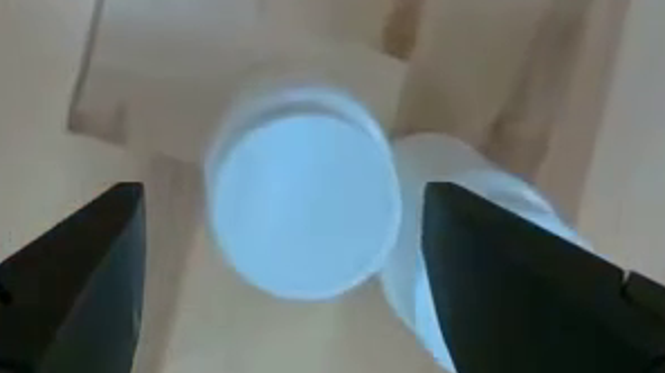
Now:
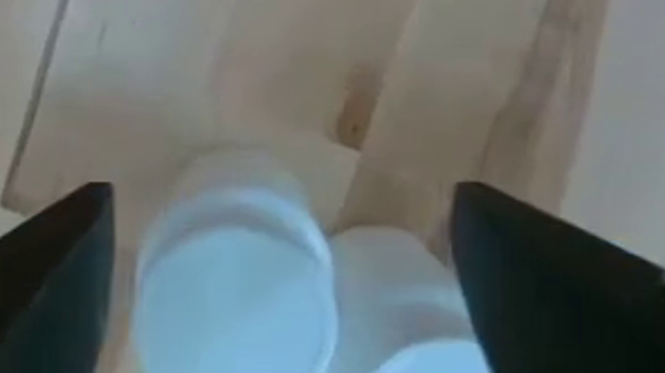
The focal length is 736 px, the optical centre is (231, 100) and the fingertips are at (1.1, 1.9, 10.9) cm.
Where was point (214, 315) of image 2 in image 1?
[283, 199]
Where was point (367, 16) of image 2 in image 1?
out of view
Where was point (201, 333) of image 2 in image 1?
[272, 217]
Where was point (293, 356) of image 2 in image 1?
[359, 235]
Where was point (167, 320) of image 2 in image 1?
[239, 209]
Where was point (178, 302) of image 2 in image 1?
[248, 194]
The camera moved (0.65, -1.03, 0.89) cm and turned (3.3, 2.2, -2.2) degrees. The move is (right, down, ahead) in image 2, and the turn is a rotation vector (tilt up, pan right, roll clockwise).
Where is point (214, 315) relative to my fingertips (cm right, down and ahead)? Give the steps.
Same point in image 1: (283, 199)
Lens distortion: small
With the camera's turn undone = (283, 199) rotated by (-3.3, -2.2, 2.2) degrees = (250, 244)
Parallax in y = 244 - 315 = -71 px
Pixels from centre = 244 - 100 = 144 px
Depth = (focal length * move down - pixels from centre * move ahead) / parallax = (736 * (-1.03) - 144 * 0.89) / (-71) = (-758.08 - 128.16) / (-71) = -886.24 / (-71) = 12.5 cm
Right of the camera = (x - centre x) * depth / focal length = (214 - 231) * 12.5 / 736 = -0.3 cm
Down from the camera = (y - centre y) * depth / focal length = (315 - 100) * 12.5 / 736 = 3.7 cm
From the fingertips = (right, down, depth) - fingertips = (-0.3, 3.7, 12.5) - (1.1, 1.9, 10.9) = (-1.4, 1.8, 1.6) cm
Would closing now pinch that exact spot? no
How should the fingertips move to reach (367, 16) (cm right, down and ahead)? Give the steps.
Same point in image 1: out of view, so can't triangulate
Estimated depth: about 19.5 cm
Right of the camera = (x - centre x) * depth / focal length = (367 - 231) * 19.5 / 736 = 3.6 cm
Down from the camera = (y - centre y) * depth / focal length = (16 - 100) * 19.5 / 736 = -2.2 cm
From the fingertips = (right, down, depth) - fingertips = (3.6, -2.2, 19.5) - (1.1, 1.9, 10.9) = (2.5, -4.1, 8.6) cm
Would closing now pinch that exact spot? no
